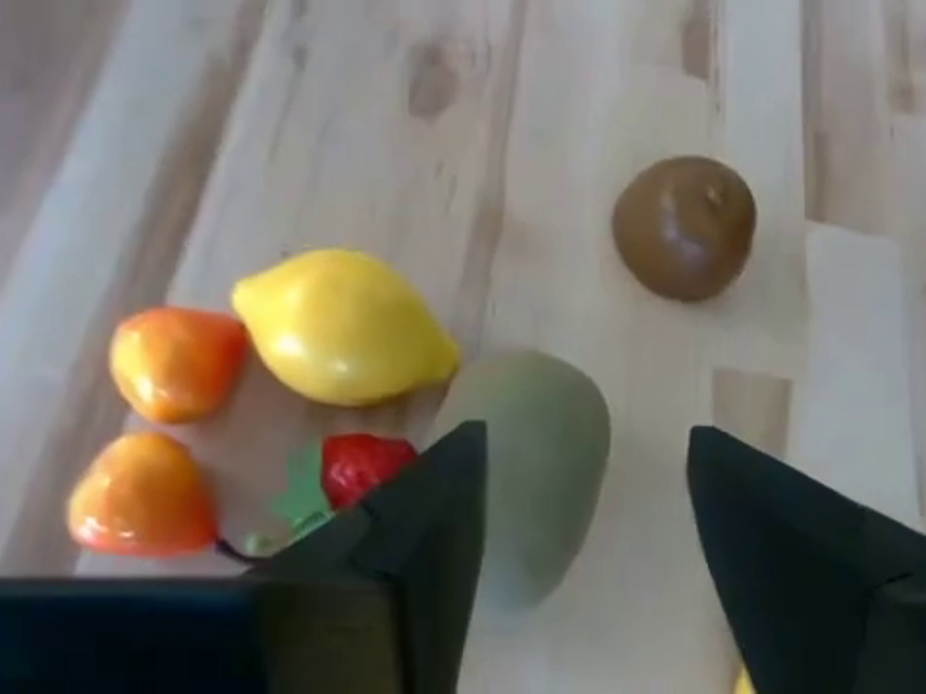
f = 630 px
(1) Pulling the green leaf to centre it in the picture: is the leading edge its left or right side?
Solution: Right
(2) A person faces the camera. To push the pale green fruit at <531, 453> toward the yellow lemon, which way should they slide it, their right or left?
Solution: Right
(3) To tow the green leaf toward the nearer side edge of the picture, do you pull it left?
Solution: Yes
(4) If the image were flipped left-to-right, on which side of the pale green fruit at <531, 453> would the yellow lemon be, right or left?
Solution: Right
